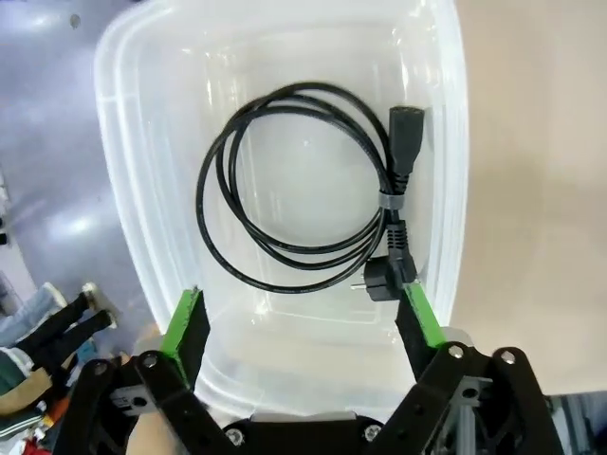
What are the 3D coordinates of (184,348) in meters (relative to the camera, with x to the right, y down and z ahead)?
(-0.042, 0.041, 0.112)

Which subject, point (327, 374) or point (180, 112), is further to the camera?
point (327, 374)

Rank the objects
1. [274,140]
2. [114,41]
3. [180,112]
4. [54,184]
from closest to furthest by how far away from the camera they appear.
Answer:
[114,41] < [180,112] < [274,140] < [54,184]

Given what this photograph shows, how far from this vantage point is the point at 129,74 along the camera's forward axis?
0.191m

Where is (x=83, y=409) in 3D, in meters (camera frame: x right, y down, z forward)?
(-0.062, 0.050, 0.074)

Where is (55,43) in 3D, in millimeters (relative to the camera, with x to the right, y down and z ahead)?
(-1264, -968, 1226)

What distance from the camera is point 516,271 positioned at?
0.886ft

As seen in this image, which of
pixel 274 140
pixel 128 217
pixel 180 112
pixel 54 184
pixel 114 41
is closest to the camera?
pixel 114 41

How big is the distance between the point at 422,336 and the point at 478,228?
19.1 centimetres

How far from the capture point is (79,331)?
191.7 centimetres

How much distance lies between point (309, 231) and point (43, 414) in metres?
2.322

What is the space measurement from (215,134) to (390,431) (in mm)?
263

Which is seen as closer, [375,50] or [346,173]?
[375,50]

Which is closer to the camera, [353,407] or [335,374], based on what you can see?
[353,407]

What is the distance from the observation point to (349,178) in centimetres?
27.0

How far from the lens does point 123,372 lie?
0.095m

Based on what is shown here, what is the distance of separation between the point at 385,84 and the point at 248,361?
11.26 inches

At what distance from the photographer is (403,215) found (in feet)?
0.909

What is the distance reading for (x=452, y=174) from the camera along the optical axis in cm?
14.8

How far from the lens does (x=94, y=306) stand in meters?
2.092

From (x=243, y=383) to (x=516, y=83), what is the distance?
0.352m

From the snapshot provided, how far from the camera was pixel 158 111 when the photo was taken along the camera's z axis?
22.7 centimetres

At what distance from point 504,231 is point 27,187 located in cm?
257.2
